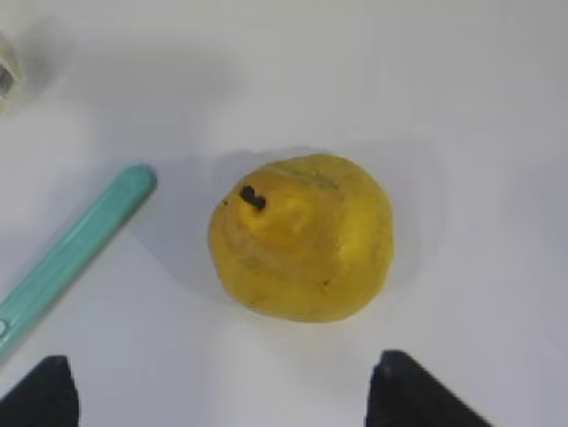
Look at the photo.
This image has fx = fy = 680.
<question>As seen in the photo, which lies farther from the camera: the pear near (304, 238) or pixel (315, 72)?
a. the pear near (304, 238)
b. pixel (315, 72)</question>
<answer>b</answer>
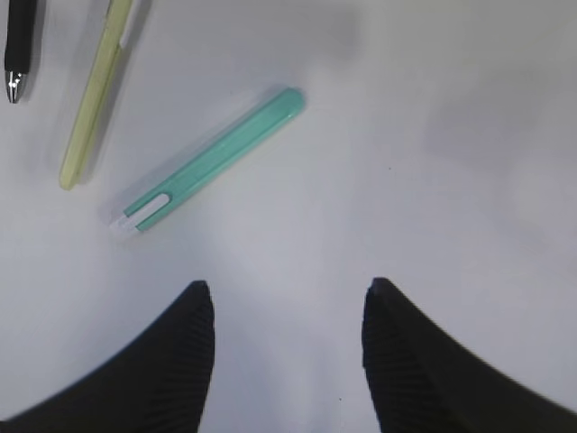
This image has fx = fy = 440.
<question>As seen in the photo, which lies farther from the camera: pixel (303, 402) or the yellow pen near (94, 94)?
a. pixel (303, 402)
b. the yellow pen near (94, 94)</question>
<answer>a</answer>
